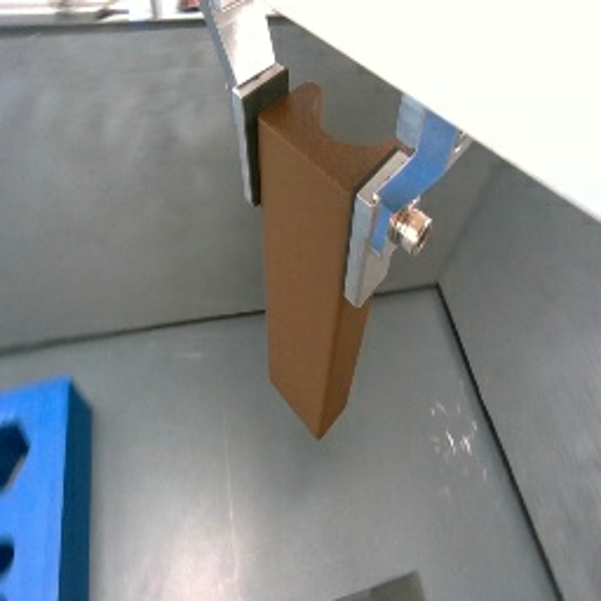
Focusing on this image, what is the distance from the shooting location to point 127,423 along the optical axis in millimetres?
332

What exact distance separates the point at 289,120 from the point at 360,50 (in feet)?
0.171

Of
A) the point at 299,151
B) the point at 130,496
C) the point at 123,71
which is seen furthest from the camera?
the point at 123,71

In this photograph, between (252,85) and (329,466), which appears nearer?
(252,85)

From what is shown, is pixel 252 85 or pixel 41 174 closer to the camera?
pixel 252 85

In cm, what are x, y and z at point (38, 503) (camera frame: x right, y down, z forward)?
(-17.8, 10.6, 25.3)

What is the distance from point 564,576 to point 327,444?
0.653ft

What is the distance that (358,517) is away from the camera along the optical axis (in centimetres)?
31.0

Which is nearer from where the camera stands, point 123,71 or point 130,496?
point 130,496

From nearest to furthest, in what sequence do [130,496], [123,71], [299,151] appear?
[299,151] < [130,496] < [123,71]

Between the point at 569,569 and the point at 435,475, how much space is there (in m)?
0.106

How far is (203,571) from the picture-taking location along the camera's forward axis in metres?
0.285

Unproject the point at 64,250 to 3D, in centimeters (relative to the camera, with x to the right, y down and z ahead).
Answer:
(-21.6, -3.6, 34.3)

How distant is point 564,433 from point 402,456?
135mm

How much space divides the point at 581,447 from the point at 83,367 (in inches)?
17.57

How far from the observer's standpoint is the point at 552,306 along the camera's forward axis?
336 millimetres

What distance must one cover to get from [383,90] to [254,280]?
195 millimetres

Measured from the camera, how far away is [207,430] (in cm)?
33.5

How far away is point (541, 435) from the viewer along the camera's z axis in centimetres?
31.8

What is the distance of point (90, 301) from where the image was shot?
1.164ft

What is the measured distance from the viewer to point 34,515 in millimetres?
250

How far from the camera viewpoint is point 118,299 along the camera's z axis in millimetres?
359

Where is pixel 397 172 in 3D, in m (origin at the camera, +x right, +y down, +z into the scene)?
(0.030, -0.028, 0.105)
